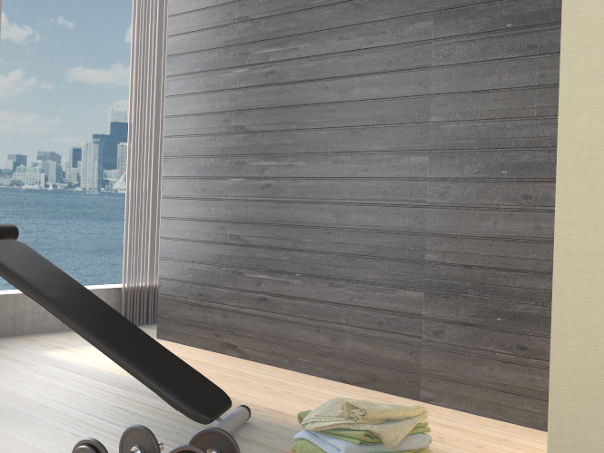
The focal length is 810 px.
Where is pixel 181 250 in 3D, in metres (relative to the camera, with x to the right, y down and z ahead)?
(-0.74, 0.14, 4.89)

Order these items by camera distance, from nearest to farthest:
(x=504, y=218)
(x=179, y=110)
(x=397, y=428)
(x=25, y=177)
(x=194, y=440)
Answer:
(x=194, y=440), (x=397, y=428), (x=504, y=218), (x=179, y=110), (x=25, y=177)

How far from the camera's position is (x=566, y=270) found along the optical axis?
7.53ft

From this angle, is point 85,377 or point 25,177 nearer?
point 85,377

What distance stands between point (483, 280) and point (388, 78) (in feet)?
3.48

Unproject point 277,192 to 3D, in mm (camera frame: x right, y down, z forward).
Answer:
(-132, -186, 4322)

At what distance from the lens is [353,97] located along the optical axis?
13.0ft

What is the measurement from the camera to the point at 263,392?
3.74 m

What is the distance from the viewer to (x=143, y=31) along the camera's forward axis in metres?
5.46

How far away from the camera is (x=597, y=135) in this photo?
2.23 m

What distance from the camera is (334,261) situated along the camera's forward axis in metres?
4.04

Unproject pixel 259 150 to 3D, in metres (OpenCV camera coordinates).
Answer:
(-0.24, -0.42, 4.42)

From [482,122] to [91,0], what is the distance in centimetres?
3210

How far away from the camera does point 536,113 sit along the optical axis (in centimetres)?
330

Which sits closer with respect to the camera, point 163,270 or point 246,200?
point 246,200

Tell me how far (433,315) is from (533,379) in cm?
53

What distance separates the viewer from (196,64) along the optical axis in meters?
4.80

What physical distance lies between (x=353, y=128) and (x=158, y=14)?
7.32 ft

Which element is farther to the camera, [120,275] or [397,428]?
[120,275]

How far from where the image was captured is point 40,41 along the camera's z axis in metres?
32.3

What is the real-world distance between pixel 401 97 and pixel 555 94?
2.50 ft

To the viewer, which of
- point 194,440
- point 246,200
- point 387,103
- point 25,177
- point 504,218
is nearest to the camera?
point 194,440

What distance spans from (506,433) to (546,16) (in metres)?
1.68
